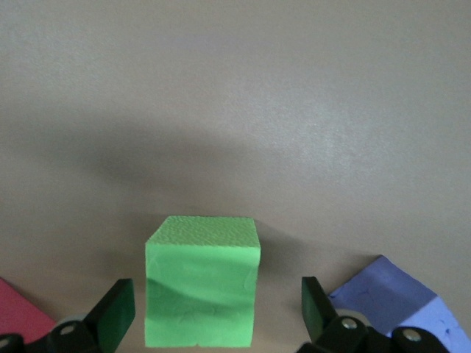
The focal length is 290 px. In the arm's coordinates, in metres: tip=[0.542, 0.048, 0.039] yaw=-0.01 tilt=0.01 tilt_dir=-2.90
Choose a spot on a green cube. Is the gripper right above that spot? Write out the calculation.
Green cube: at (202, 290)
Spot straight below the gripper: (218, 281)
Error right in the picture ≈ -0.007 m
Error up in the picture ≈ 0.003 m
Picture right, in the arm's axes = (cos(yaw), sin(yaw)) = (cos(-0.01), sin(-0.01)) = (1.000, -0.010)
Picture up, in the arm's axes = (-sin(yaw), cos(yaw)) = (0.010, 1.000)
Move = error right × picture right + error up × picture up = -0.007 × (1.000, -0.010) + 0.003 × (0.010, 1.000) = (-0.007, 0.003) m
New position = tip + move = (0.542, 0.048) + (-0.007, 0.003) = (0.535, 0.051) m
Length of the move = √((-0.007)² + 0.003²) = 0.008 m
Lined up (within 0.02 m)? 0.008 < 0.02, so yes
